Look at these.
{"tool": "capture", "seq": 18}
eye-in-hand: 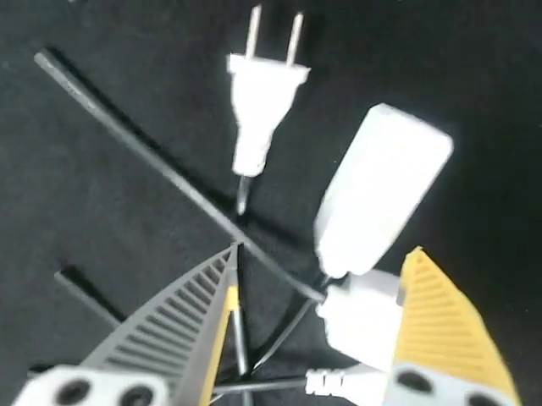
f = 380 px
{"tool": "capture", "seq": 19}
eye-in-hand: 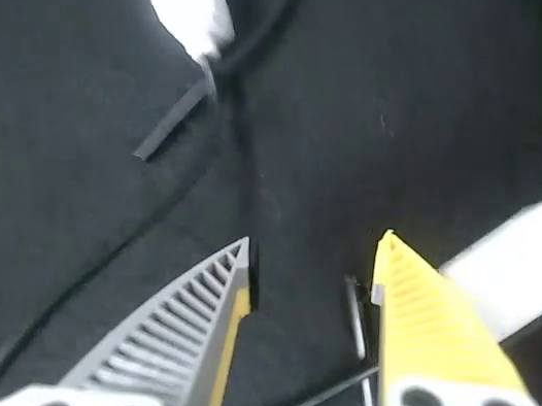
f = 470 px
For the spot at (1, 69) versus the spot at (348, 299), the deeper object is the spot at (1, 69).
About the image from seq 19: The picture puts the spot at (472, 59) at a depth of 6 inches.
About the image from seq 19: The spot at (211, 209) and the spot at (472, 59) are 4 inches apart.
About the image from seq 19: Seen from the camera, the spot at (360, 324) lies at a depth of 6 inches.
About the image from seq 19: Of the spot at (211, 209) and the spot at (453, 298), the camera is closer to the spot at (453, 298).
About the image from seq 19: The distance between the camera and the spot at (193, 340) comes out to 4 inches.
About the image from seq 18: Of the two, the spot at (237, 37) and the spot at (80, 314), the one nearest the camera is the spot at (237, 37).
